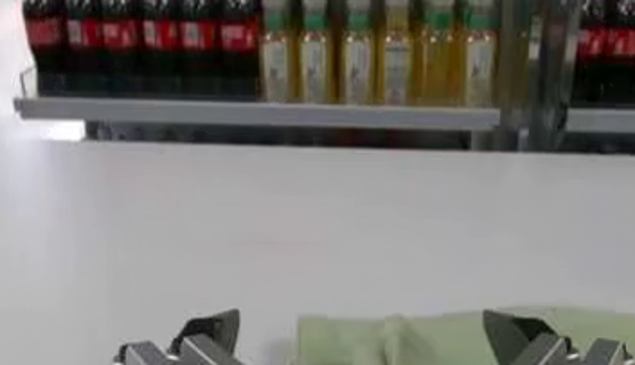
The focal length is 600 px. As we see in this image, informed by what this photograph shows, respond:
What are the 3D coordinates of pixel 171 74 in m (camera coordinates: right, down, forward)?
(-0.267, -0.198, 1.093)

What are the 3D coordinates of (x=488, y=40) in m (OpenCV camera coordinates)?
(0.299, -0.249, 1.030)

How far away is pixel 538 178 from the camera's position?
1.755 feet

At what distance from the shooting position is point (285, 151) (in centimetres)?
59.5

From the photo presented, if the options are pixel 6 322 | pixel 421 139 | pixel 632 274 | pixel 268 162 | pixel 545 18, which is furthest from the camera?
pixel 421 139

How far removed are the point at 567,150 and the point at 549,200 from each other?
2.889 ft

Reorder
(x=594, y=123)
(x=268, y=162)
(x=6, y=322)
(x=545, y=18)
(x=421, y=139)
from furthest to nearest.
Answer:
(x=421, y=139)
(x=594, y=123)
(x=545, y=18)
(x=268, y=162)
(x=6, y=322)

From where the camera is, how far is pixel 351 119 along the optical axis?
3.519 ft

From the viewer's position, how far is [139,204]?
1.569 ft

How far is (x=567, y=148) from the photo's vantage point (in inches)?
50.84

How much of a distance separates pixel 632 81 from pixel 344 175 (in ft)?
2.51

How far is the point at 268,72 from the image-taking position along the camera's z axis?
1.08 m

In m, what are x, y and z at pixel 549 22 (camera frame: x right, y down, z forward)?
(0.362, -0.249, 0.913)

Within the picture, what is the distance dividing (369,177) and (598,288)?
0.739 ft

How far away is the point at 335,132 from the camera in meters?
1.27

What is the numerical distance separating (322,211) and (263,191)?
0.202 ft

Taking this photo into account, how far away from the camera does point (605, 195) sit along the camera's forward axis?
503 mm

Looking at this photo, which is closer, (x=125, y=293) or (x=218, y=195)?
(x=125, y=293)

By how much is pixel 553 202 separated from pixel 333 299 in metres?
0.23

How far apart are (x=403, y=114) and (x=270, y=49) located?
0.868 ft

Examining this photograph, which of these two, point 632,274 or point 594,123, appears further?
point 594,123

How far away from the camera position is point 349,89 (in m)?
1.08

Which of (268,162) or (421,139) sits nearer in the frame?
(268,162)
